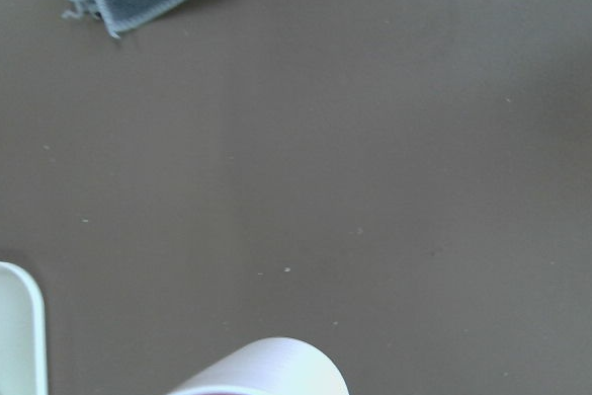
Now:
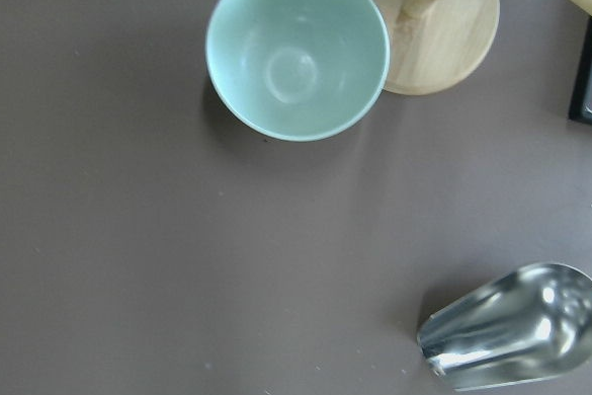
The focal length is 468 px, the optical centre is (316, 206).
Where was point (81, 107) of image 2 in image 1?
[532, 174]
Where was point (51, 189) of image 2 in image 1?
[509, 291]
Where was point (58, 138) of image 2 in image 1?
[507, 220]
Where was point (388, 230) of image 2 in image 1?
out of view
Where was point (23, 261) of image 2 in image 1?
[488, 390]
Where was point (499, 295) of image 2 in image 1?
out of view
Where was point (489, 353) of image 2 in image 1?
out of view
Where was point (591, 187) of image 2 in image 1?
out of view
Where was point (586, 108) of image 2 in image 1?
out of view
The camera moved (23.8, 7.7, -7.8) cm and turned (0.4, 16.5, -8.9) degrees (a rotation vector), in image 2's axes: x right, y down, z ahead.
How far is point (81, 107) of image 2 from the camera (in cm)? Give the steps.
In image 1: (532, 174)
Lens distortion: small
Without the rotation = (532, 174) rotated by (-0.4, -16.5, 8.9) degrees = (386, 201)
Parallax in x = 386 − 81 = 305 px
Pixels from centre = 386 − 316 = 70 px
Depth = (focal length × move right − pixels from centre × move ahead) / parallax = (468 × 23.8 − 70 × (-7.8)) / 305 = (11138.4 − (-546)) / 305 = 11684.4 / 305 = 38.3 cm
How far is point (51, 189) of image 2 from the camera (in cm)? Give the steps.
In image 1: (509, 291)
Lens distortion: small
Without the rotation = (509, 291) rotated by (-0.4, -16.5, 8.9) degrees = (351, 305)
Parallax in x = 351 − 51 = 300 px
Pixels from centre = 351 − 316 = 35 px
Depth = (focal length × move right − pixels from centre × move ahead) / parallax = (468 × 23.8 − 35 × (-7.8)) / 300 = (11138.4 − (-273)) / 300 = 11411.4 / 300 = 38.0 cm
